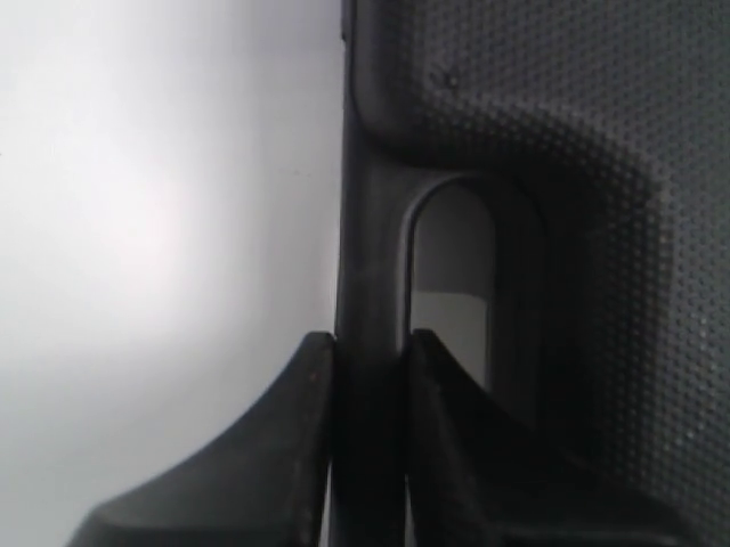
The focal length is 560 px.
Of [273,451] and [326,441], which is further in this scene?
[326,441]

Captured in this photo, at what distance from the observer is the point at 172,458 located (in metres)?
0.13

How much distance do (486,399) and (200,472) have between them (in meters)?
0.04

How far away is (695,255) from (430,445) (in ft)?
0.17

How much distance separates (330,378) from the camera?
9.6cm

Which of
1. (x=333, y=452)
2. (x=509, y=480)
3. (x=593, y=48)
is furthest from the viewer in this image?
(x=333, y=452)

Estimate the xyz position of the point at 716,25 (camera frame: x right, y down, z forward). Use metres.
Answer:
(0.055, -0.035, 0.089)

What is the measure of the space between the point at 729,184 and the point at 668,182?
0.01 metres

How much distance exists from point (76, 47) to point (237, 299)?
0.07 metres

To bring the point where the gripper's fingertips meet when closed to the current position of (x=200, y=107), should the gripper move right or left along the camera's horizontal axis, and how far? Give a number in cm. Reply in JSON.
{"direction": "left", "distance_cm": 3.9}

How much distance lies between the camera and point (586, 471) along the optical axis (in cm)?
6.7

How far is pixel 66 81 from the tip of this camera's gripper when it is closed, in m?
0.10

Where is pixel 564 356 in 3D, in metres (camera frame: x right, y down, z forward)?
(0.036, 0.019, 0.100)

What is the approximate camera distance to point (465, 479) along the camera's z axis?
0.07 m

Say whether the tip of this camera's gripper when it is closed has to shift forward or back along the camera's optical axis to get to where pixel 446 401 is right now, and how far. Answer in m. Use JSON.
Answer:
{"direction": "back", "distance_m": 0.033}

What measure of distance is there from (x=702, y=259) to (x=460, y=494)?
56 millimetres

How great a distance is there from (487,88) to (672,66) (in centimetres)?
3.0

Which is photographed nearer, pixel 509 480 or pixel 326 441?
pixel 509 480

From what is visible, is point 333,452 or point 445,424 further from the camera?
point 333,452

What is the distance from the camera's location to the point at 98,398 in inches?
5.19

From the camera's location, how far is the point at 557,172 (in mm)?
92

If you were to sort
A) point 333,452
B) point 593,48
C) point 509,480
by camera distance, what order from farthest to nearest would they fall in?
1. point 333,452
2. point 593,48
3. point 509,480

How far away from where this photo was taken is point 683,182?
3.51 inches

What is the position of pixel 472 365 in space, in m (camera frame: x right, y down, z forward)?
(0.028, 0.030, 0.143)

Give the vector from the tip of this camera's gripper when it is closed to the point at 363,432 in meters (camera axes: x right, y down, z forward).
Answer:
(-0.002, 0.003, -0.013)

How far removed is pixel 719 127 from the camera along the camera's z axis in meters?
0.09

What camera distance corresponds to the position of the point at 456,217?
0.14 meters
